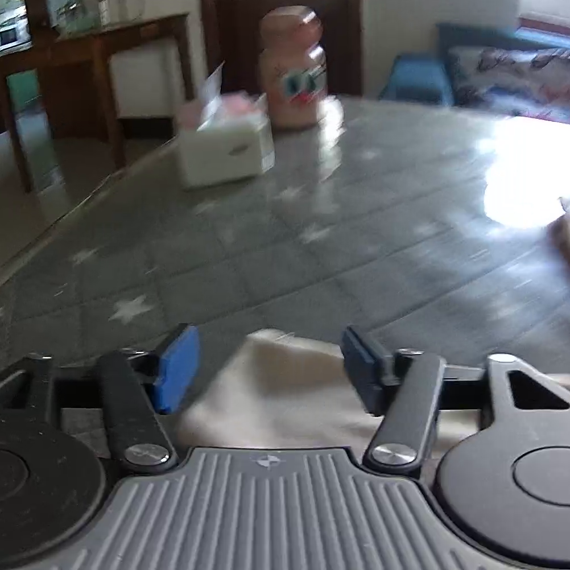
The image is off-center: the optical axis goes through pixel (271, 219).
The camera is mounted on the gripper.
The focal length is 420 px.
**Question:** Identify the pink bottle and give its position relative to the camera as x, y, z in centimetres, using the axes x right, y down, z forward.
**Answer:** (2.4, -20.5, 48.7)

